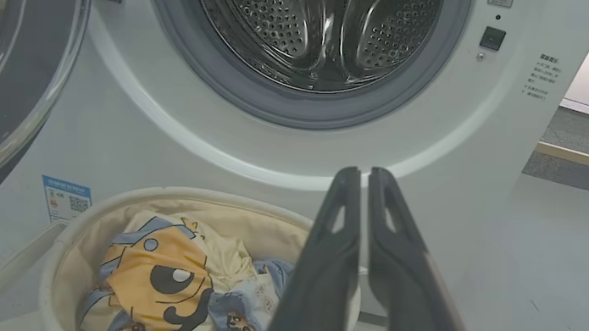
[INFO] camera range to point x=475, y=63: 42.5 cm
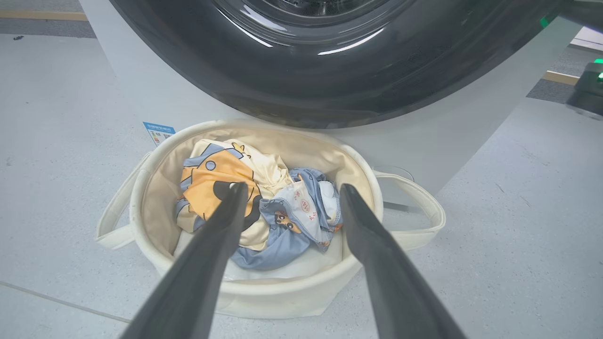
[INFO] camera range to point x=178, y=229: 33.4 cm
